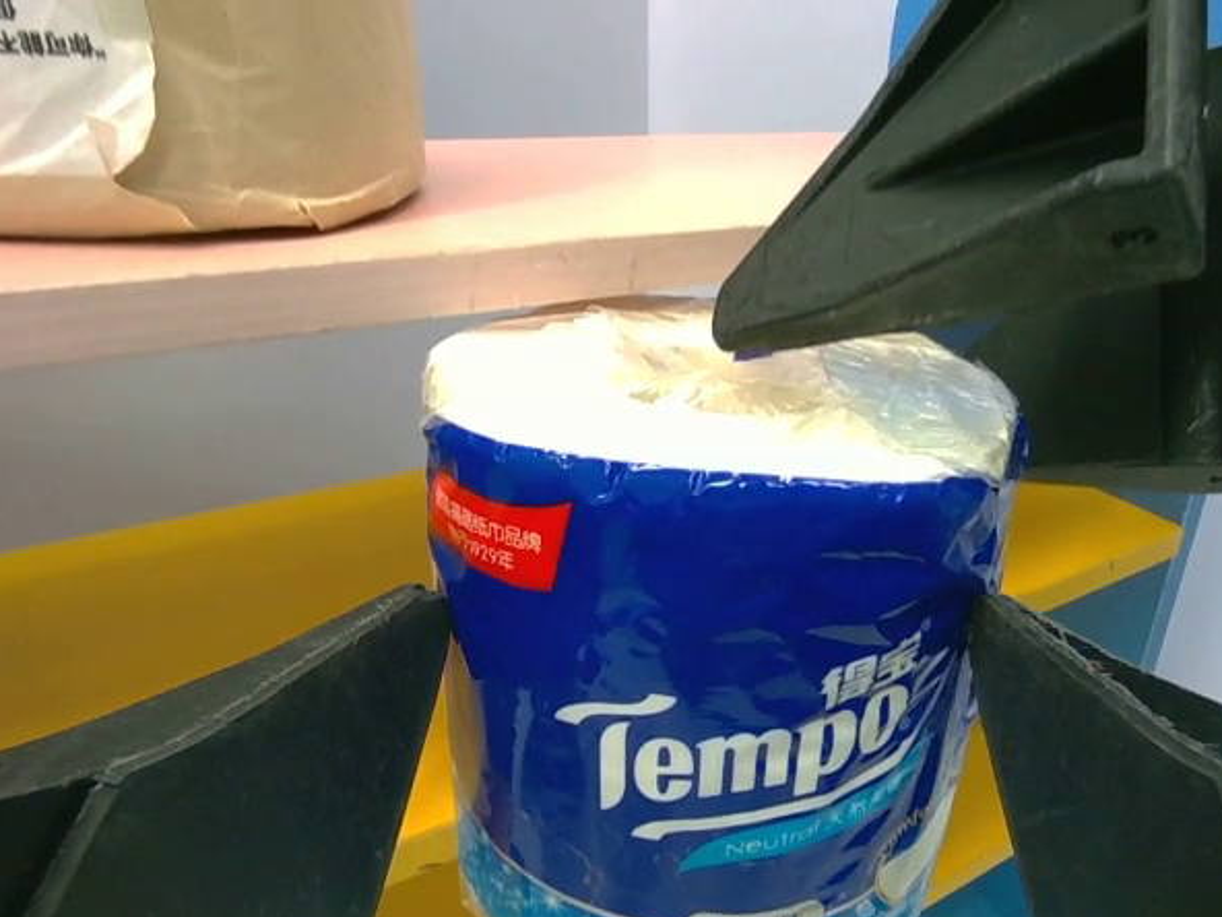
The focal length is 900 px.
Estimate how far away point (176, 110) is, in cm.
14.4
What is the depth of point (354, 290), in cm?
15.2
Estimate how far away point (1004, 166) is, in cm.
12.7
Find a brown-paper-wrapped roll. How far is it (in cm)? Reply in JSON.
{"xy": [79, 118], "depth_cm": 14.1}
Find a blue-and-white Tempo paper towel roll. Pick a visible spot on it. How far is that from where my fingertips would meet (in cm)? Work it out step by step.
Where the fingertips would meet: pixel (703, 609), depth ≈ 14.9 cm
Blue-and-white Tempo paper towel roll: pixel (717, 521), depth ≈ 11.3 cm
Forward = object depth - fingertip depth = 11.3 - 14.9 = -3.6 cm
Right of the fingertips ≈ 0.3 cm
Down from the fingertips ≈ -1.5 cm
Straight-line distance = √(forward² + right² + down²) = √((-3.6)² + 0.3² + (-1.5)²) = 3.9 cm
